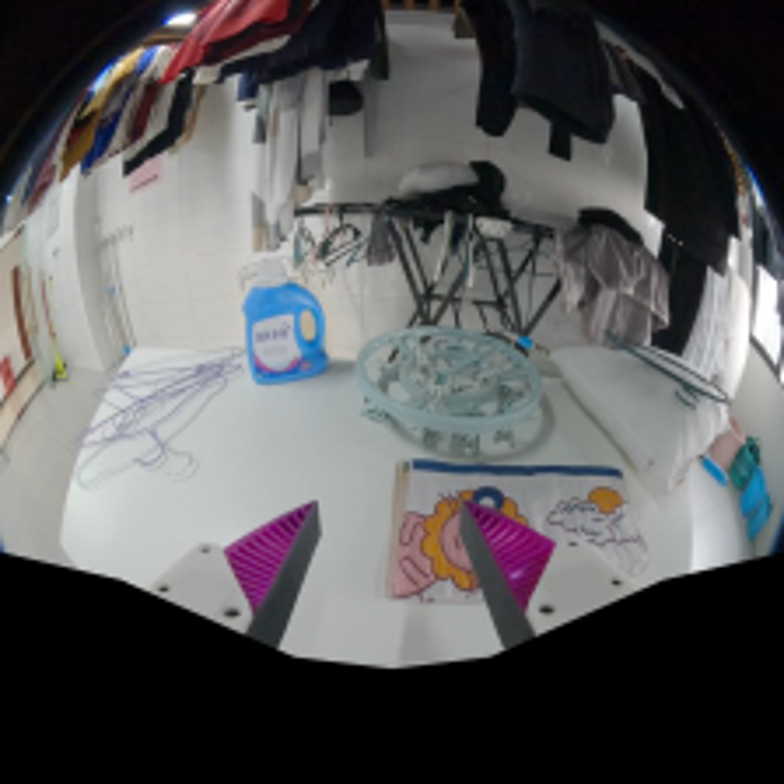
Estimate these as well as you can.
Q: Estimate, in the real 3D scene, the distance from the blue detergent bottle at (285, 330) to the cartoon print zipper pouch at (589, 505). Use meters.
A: 0.561
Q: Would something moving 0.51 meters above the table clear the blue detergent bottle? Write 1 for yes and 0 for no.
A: 1
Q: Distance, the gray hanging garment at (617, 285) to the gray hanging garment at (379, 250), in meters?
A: 0.950
